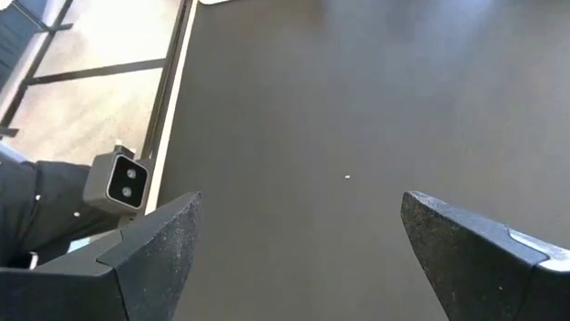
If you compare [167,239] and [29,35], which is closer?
[167,239]

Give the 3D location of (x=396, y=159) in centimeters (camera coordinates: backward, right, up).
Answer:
(-26.8, 9.9, 0.1)

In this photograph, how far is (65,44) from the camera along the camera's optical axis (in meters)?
2.06

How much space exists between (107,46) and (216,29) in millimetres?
1953

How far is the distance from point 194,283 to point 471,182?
0.811ft

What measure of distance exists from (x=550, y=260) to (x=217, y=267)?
0.24 m

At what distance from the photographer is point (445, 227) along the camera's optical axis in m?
0.08

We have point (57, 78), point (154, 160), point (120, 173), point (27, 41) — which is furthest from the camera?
point (27, 41)

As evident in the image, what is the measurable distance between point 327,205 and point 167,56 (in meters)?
0.30

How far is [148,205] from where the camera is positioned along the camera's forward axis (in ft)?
0.97

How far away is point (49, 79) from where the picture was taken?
6.247 ft

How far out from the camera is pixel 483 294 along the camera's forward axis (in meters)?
0.07

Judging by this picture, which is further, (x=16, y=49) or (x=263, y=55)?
(x=16, y=49)

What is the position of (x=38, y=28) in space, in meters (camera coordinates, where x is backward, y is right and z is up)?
(-2.222, -1.866, 0.994)

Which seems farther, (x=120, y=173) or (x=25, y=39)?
(x=25, y=39)

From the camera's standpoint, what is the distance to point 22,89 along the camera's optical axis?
1918mm

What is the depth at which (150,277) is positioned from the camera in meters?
0.07

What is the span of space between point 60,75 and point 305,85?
219.8cm

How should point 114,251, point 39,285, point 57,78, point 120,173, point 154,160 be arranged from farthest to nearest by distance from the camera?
point 57,78 → point 154,160 → point 120,173 → point 114,251 → point 39,285

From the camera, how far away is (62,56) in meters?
2.00

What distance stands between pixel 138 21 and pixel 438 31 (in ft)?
7.14

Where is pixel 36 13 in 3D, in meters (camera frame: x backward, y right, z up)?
(-2.217, -1.874, 1.108)

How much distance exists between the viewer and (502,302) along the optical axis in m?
0.07
